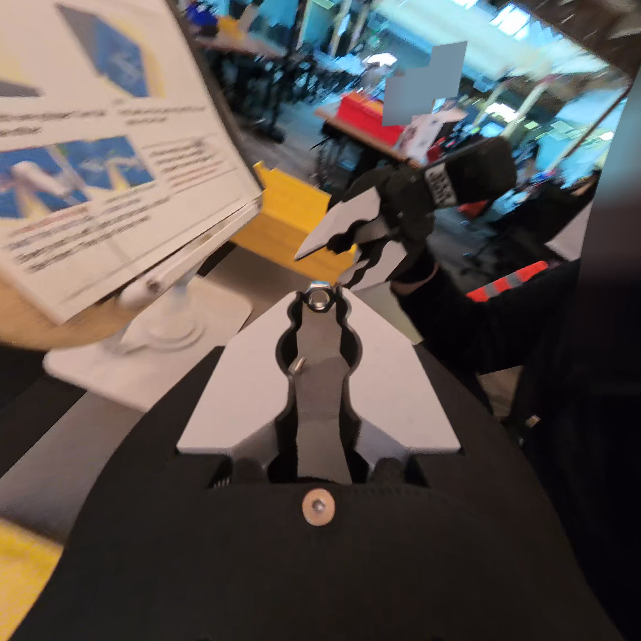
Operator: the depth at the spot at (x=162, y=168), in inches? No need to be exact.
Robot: approximately 10 inches
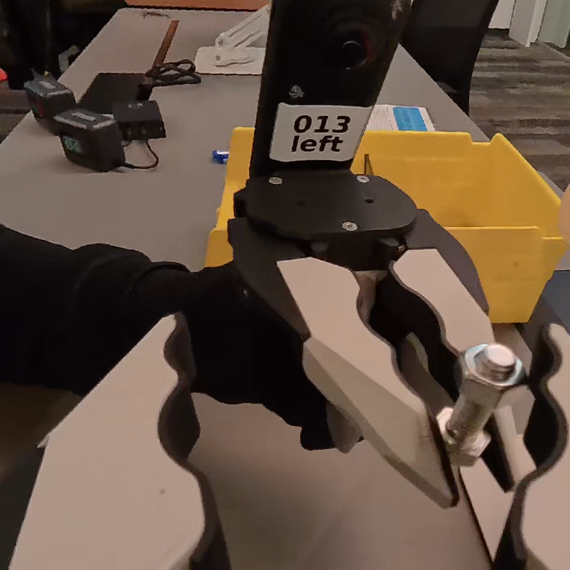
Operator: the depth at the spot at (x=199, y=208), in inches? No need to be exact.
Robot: approximately 26 inches
